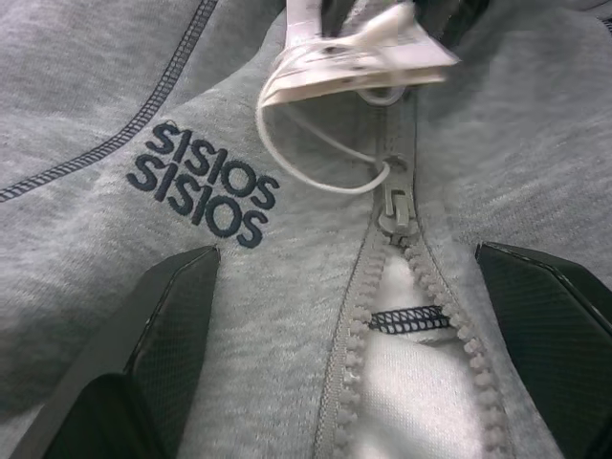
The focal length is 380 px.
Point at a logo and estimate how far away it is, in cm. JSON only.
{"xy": [187, 190], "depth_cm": 10.8}
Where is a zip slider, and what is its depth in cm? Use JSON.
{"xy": [396, 219], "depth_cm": 11.3}
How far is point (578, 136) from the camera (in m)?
0.12
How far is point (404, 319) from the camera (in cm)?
10.1
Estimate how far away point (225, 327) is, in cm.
9.7
